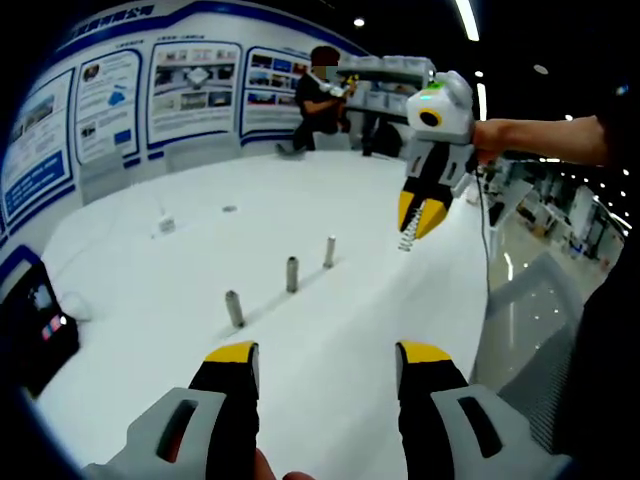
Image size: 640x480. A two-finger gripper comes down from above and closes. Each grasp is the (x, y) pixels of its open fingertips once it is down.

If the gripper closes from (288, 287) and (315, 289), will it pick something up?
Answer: No

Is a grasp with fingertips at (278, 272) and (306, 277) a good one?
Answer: Yes

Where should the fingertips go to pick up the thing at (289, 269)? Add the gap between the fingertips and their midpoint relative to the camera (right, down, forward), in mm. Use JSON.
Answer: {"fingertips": [[278, 275], [305, 276]], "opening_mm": 36, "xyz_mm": [-43, 43, 288]}

